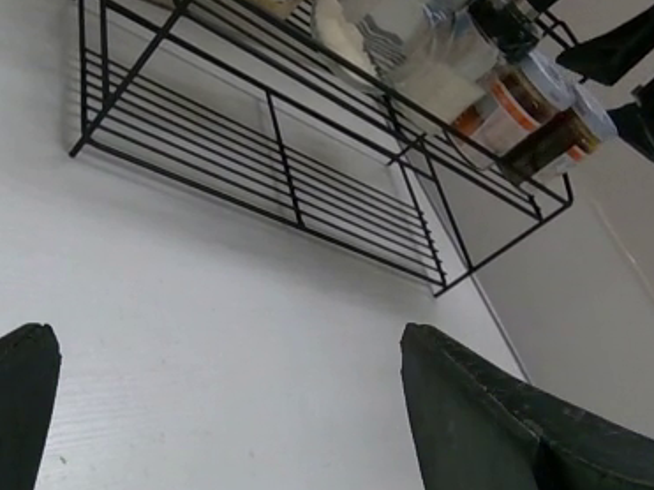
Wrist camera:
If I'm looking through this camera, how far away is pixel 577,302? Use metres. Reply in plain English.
Along the camera's viewing axis, pixel 577,302 is 0.852 metres out.
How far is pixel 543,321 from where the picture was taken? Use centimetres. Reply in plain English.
Pixel 543,321 has a depth from the camera of 87.3 centimetres.
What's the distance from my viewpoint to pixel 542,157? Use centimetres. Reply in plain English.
The estimated depth of pixel 542,157 from the camera is 60.8 centimetres.
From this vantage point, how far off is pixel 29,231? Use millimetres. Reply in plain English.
In camera coordinates, pixel 29,231 has a depth of 409 millimetres.
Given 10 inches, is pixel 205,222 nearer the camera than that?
Nope
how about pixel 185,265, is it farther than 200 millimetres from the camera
Yep
